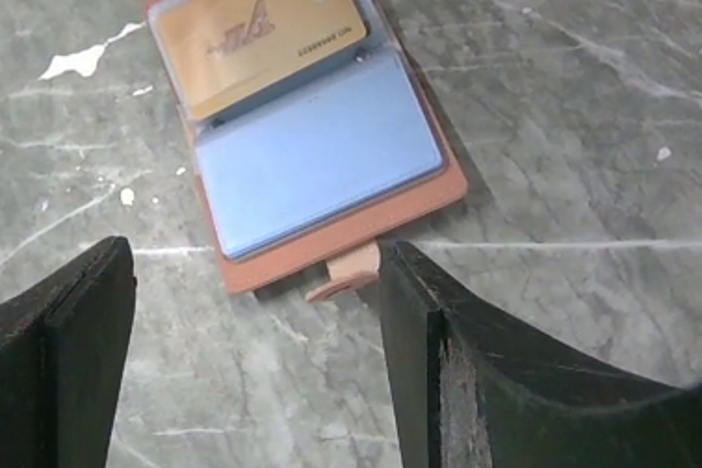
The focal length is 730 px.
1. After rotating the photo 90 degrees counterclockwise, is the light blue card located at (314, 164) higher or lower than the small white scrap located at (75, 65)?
higher
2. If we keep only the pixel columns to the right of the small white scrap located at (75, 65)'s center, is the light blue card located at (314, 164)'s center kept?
yes
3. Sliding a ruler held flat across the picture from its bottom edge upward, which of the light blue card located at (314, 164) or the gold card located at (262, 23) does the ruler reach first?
the light blue card
